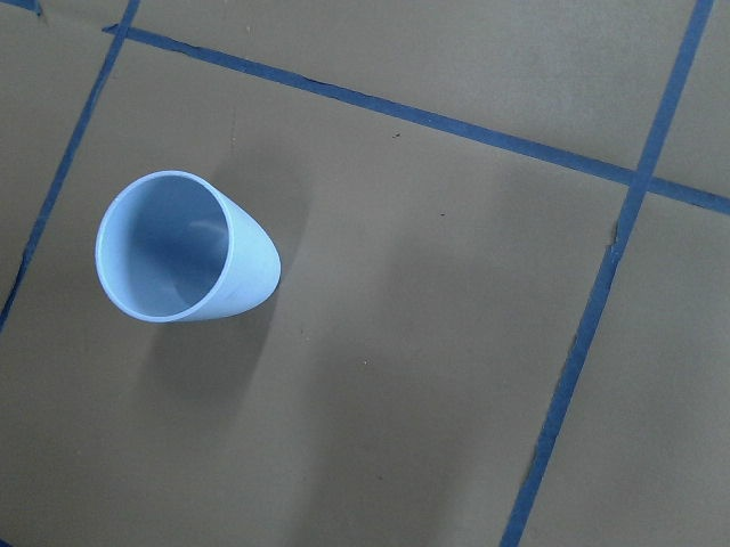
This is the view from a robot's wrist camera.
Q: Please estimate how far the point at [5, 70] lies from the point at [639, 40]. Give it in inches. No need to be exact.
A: 19
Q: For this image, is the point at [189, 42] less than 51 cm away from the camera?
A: yes
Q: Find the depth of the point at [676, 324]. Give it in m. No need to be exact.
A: 0.32
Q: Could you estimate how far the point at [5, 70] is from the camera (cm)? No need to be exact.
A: 43
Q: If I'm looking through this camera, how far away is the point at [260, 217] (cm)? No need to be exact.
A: 37
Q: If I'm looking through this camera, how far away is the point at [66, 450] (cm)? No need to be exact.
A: 38
